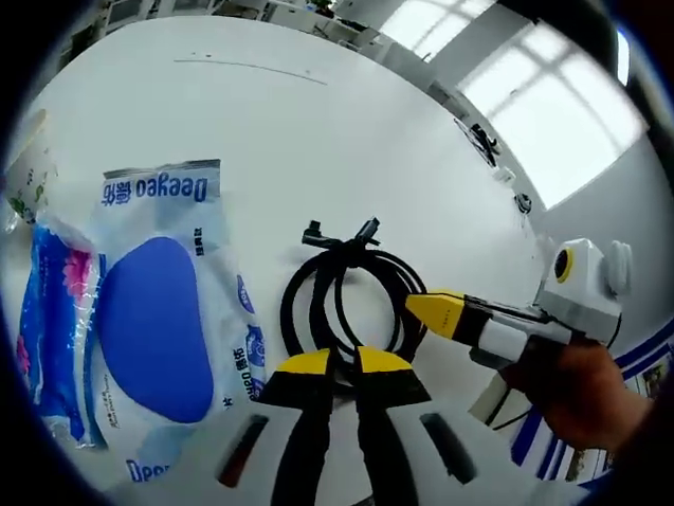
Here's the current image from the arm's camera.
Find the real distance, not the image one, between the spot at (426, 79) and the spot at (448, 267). 175.4 centimeters
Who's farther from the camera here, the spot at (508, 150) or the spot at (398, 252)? the spot at (508, 150)
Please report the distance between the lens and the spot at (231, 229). 14.9 centimeters
